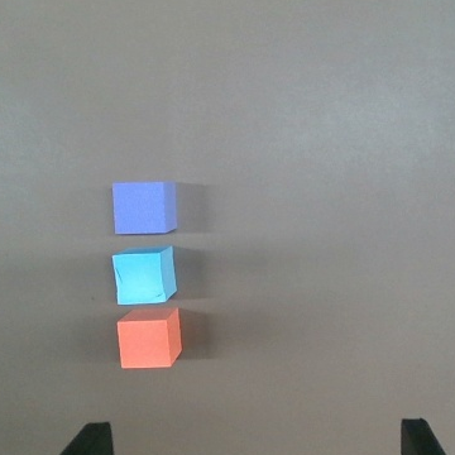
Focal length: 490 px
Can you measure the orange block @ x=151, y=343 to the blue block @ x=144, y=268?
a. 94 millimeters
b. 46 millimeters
a
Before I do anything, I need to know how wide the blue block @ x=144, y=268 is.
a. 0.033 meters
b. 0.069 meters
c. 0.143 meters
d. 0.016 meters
b
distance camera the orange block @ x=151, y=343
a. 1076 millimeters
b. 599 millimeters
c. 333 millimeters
b
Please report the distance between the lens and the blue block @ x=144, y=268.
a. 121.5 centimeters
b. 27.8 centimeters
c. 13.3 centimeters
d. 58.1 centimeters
d
